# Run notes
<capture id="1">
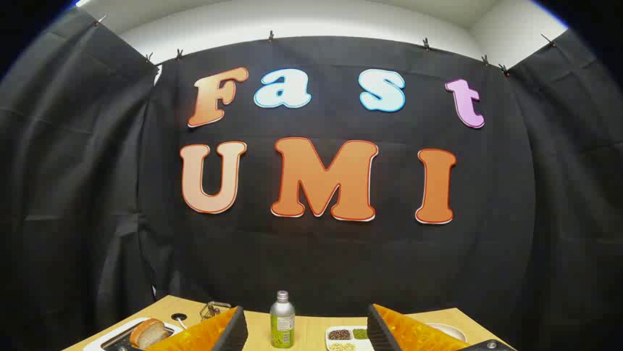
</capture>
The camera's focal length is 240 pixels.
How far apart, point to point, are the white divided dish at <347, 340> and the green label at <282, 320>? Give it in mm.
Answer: Roughly 212 mm
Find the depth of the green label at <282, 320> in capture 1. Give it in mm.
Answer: Roughly 461 mm
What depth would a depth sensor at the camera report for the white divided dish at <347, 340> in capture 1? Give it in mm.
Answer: Roughly 491 mm
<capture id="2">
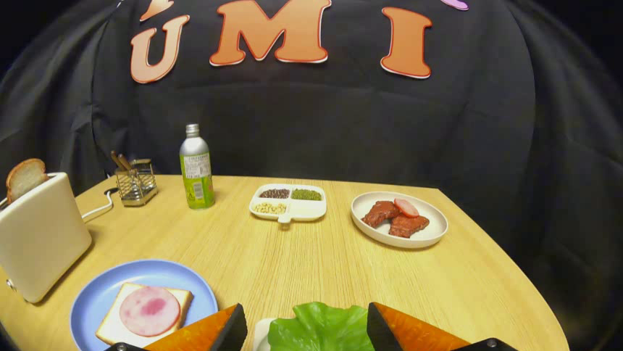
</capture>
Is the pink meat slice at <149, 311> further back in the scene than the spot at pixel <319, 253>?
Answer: No
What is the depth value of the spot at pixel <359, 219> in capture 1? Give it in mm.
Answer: Roughly 778 mm
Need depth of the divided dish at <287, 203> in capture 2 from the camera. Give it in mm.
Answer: Roughly 493 mm
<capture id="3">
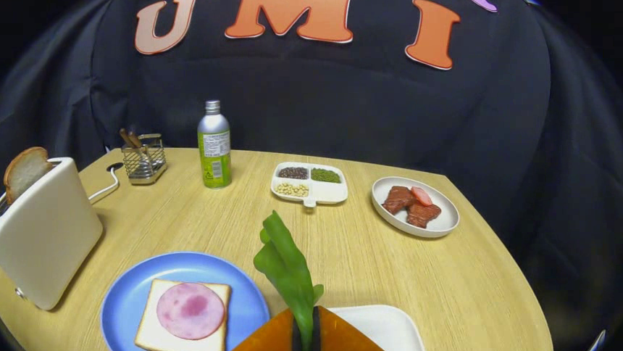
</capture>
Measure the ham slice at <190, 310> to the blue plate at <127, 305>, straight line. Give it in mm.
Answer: Roughly 91 mm
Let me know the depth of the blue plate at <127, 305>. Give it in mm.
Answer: Roughly 170 mm
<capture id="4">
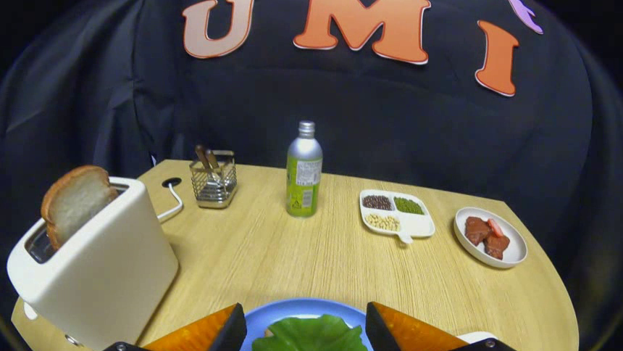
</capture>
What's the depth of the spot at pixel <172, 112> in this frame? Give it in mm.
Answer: Roughly 814 mm
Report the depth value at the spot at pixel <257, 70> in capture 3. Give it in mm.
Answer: Roughly 621 mm
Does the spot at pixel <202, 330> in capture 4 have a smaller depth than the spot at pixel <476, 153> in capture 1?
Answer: Yes
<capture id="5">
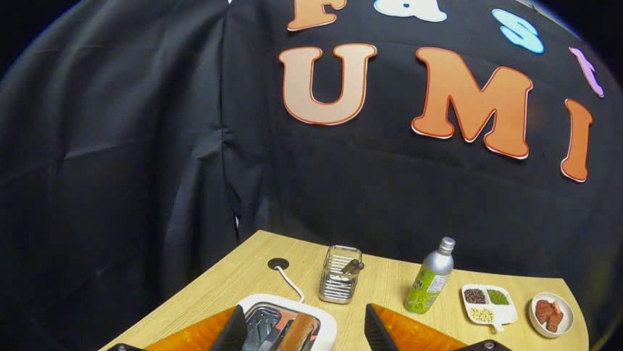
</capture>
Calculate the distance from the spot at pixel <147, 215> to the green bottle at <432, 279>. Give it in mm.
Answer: Roughly 793 mm
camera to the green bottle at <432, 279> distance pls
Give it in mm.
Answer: Roughly 353 mm
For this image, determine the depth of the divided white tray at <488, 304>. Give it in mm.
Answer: Roughly 357 mm
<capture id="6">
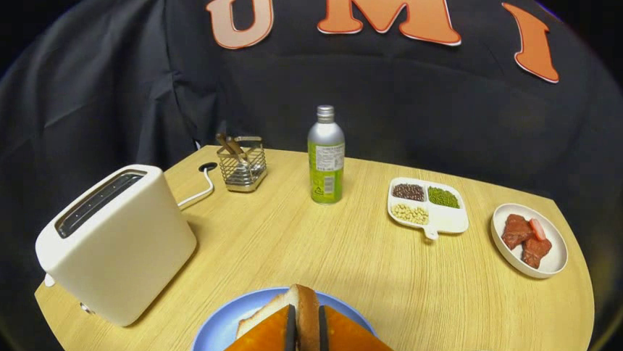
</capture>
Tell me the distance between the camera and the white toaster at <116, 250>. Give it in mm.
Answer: Roughly 184 mm
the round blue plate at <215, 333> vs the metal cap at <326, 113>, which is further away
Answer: The metal cap
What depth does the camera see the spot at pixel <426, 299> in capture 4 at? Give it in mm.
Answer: Roughly 276 mm
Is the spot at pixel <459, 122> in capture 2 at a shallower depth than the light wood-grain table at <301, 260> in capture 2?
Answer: No
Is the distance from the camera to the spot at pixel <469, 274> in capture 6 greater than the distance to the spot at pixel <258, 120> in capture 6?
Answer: No
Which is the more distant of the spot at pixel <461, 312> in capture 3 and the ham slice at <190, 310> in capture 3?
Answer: The spot at pixel <461, 312> in capture 3
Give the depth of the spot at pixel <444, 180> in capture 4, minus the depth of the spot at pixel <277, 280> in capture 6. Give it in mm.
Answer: 383 mm
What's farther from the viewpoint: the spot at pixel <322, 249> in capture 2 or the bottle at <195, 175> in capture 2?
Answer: The bottle at <195, 175> in capture 2
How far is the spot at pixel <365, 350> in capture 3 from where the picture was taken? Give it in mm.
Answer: Roughly 73 mm
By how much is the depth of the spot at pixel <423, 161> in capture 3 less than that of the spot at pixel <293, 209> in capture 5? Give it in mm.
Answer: 135 mm
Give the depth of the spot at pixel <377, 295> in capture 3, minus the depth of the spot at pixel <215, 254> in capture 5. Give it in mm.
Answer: -609 mm
